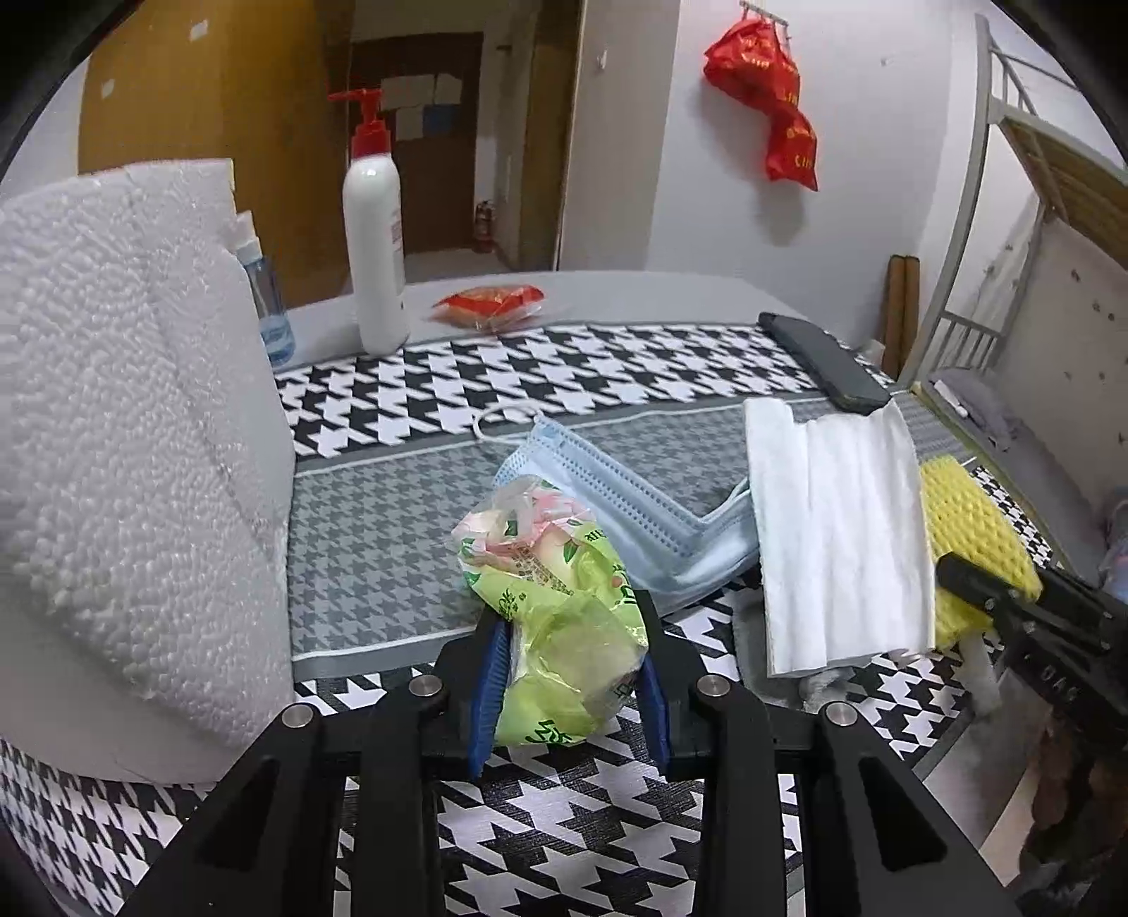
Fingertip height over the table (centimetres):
2.5
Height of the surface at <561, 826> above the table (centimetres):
0.0
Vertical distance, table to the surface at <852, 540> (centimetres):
4.1
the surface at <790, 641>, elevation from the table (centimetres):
2.6
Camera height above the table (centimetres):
14.2
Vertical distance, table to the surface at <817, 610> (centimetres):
3.0
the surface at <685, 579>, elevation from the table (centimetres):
2.6
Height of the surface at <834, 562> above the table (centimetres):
3.6
